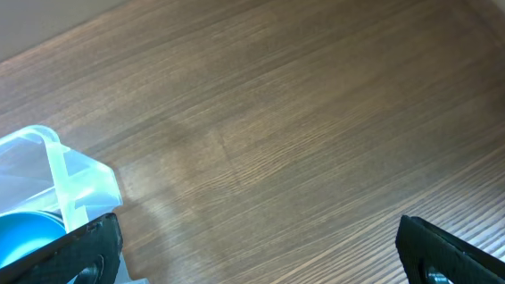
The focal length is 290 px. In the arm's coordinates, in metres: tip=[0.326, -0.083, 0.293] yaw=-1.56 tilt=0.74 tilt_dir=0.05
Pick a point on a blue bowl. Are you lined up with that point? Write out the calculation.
Blue bowl: pixel (20, 231)
Where the gripper would land if it went straight down: (274, 218)
Gap right in the image ≈ -0.314 m
Gap up in the image ≈ -0.019 m
Image right, in the arm's axes = (cos(yaw), sin(yaw)) = (cos(-1.56), sin(-1.56)) = (0.011, -1.000)
Image up, in the arm's axes = (-sin(yaw), cos(yaw)) = (1.000, 0.011)
Move = gap right * image right + gap up * image up = -0.314 * (0.011, -1.000) + (-0.019) * (1.000, 0.011) = (-0.022, 0.314) m
Goal = tip + move = (0.326, -0.083) + (-0.022, 0.314) = (0.304, 0.231) m
Length of the move = sqrt((-0.022)^2 + 0.314^2) = 0.315 m
Lined up (within 0.02 m)? 0.315 >= 0.02, so no
